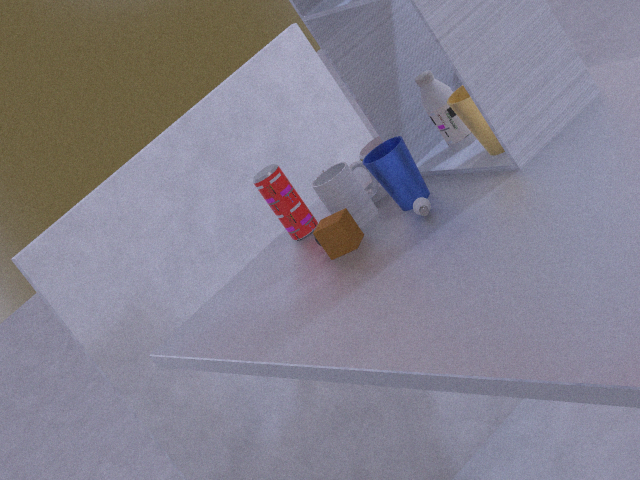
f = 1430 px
The distance between the lens and the bottle at x=443, y=112 is 8 feet.
Relative to the camera, the cup at x=397, y=172 sits at a depth of 7 feet.
The block at x=338, y=234 is at a depth of 7 feet.
The distance from the point at x=519, y=111 to the block at x=338, y=234 is 1 foot.
